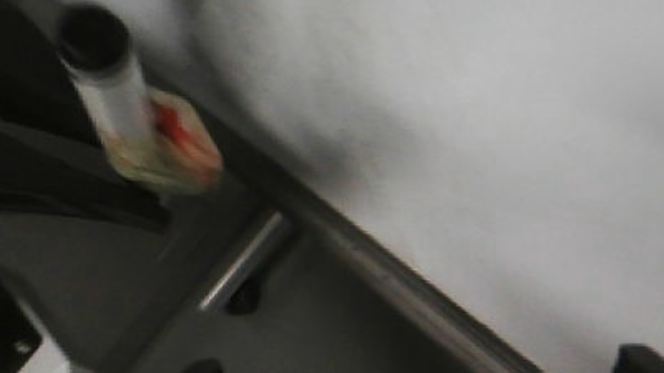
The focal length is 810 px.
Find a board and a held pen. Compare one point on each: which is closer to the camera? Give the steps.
Board: pixel (583, 30), depth ~ 20.2 cm
Held pen: pixel (110, 87), depth ~ 23.1 cm
Comparison: 20.2 < 23.1
Closer: board
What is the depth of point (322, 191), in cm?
32.7
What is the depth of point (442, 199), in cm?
26.8
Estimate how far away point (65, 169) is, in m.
0.26
